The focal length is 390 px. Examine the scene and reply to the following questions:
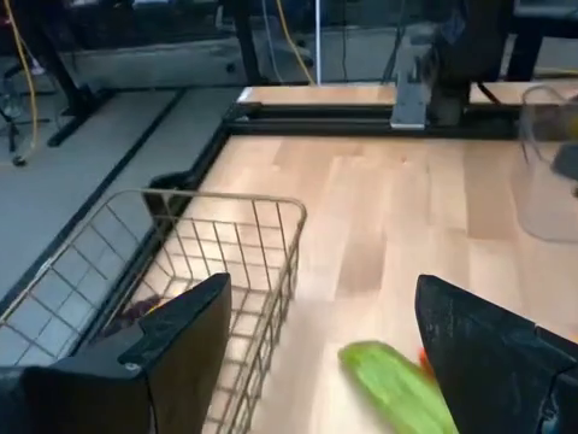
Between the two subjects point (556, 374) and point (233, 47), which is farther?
point (233, 47)

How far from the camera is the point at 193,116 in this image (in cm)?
246.0

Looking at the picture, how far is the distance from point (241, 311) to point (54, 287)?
1.385 meters

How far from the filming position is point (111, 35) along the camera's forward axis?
3182mm

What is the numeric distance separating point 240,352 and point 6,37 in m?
2.837

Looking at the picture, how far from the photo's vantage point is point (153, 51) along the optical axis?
3233mm

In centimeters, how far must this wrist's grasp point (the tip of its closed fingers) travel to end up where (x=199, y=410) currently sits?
4.6

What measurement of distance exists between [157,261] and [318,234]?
217 millimetres

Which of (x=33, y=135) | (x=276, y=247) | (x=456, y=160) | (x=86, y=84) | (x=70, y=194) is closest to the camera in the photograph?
(x=276, y=247)

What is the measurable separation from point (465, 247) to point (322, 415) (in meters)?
0.253

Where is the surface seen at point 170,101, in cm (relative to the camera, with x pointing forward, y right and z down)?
(263.5, -79.8, -77.4)

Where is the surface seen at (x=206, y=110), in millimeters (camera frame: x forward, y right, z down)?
(2488, -524, -676)

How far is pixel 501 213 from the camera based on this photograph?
48.4cm

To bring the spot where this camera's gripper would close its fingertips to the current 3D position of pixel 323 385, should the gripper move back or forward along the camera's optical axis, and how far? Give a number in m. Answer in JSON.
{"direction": "forward", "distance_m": 0.259}

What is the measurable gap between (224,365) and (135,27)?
3376 millimetres

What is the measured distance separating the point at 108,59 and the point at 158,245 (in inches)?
136.97

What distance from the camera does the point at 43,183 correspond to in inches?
81.96

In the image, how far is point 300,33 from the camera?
280.8 cm

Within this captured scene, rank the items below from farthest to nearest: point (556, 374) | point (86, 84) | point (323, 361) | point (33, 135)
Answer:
1. point (86, 84)
2. point (33, 135)
3. point (323, 361)
4. point (556, 374)

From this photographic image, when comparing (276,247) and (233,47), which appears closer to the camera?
(276,247)

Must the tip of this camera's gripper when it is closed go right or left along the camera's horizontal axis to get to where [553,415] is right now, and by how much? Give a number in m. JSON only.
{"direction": "right", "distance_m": 0.028}

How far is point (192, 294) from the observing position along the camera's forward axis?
0.089 metres

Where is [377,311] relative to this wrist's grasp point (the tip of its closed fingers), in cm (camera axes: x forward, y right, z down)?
(30.6, 8.4, 8.1)

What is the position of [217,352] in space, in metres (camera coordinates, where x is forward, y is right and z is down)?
(0.092, -0.017, 0.032)

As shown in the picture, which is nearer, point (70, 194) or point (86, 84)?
point (70, 194)

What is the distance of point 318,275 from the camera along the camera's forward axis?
1.519ft

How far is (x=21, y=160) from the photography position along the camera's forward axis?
88.62 inches
